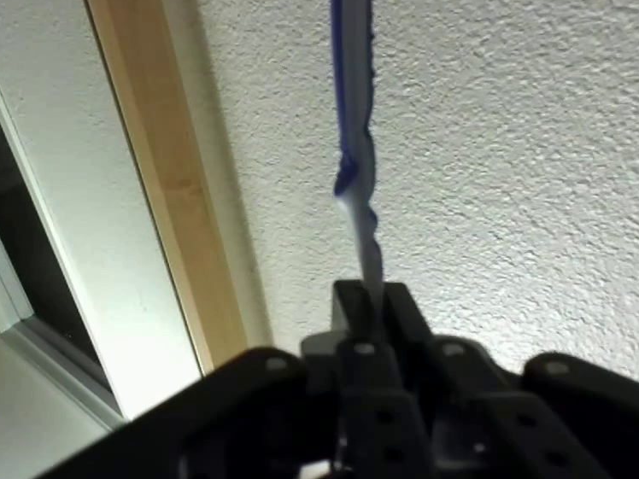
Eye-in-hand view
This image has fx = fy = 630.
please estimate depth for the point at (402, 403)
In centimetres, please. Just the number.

10.3

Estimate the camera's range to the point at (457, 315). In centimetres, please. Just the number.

52.9

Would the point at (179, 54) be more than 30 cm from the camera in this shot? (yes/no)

yes

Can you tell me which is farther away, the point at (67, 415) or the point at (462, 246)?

point at (67, 415)

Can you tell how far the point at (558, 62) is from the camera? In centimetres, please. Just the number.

38.0

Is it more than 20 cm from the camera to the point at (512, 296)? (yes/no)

yes

